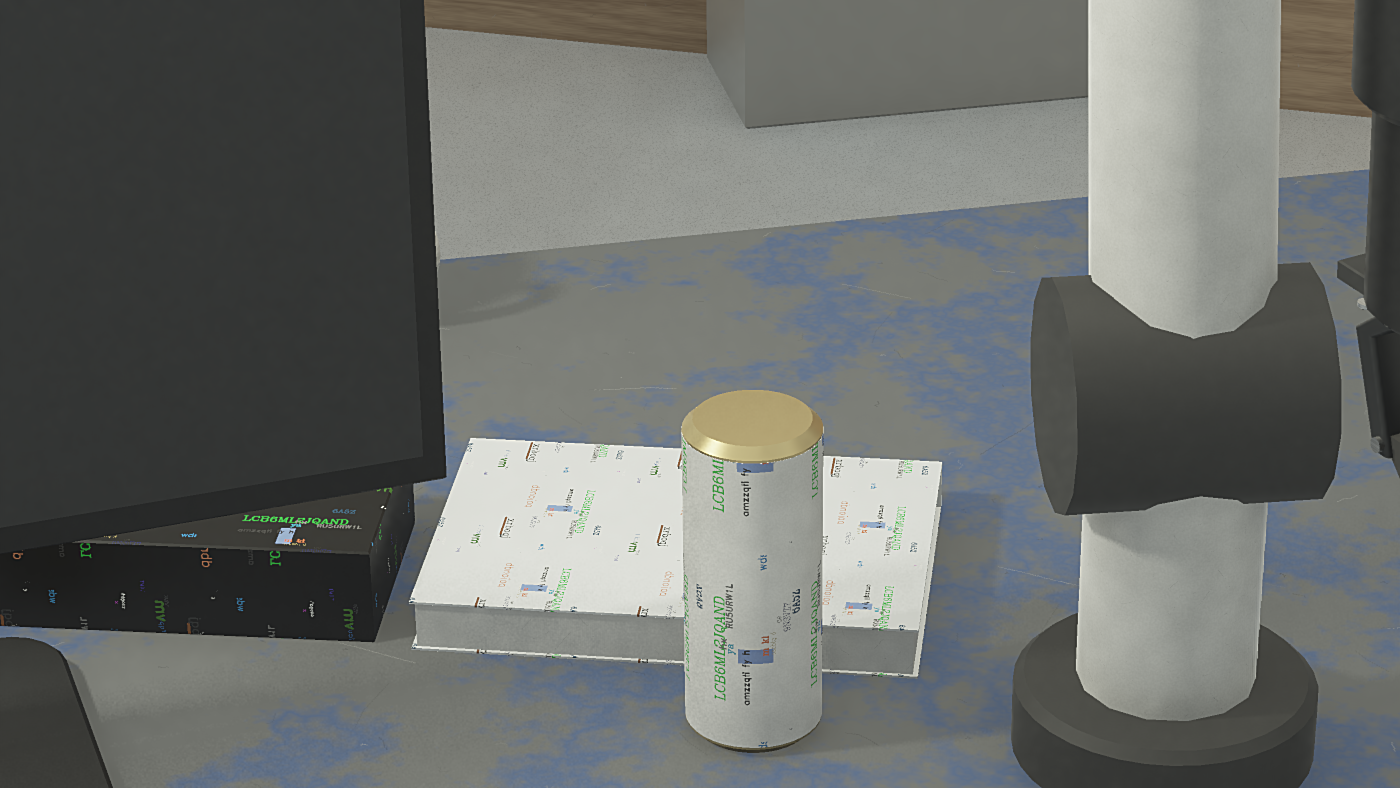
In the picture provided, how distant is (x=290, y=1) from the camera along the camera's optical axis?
131.5cm

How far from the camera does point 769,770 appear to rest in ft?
4.649

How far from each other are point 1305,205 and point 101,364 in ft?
2.413

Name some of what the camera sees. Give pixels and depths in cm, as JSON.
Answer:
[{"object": "book", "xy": [617, 557], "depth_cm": 151.6}]

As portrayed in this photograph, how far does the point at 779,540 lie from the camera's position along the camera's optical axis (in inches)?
54.39

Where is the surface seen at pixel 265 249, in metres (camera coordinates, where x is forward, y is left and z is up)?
(1.355, 0.158, 0.053)

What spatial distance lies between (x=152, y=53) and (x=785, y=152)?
2.706 metres

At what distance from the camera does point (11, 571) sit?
150.3 cm

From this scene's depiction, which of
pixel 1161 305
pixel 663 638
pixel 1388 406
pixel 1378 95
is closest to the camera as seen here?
pixel 1378 95

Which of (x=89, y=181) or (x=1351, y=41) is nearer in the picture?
(x=89, y=181)

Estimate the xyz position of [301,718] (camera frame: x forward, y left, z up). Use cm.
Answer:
(145.3, 15.6, -12.7)

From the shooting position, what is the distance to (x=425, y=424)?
1.410m

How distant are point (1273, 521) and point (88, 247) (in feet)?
1.764

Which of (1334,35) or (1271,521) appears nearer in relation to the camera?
(1271,521)

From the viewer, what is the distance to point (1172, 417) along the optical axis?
131.1 centimetres

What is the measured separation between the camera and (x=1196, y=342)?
51.68 inches

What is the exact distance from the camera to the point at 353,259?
136.8 cm

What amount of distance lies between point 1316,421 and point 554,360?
1.631 feet
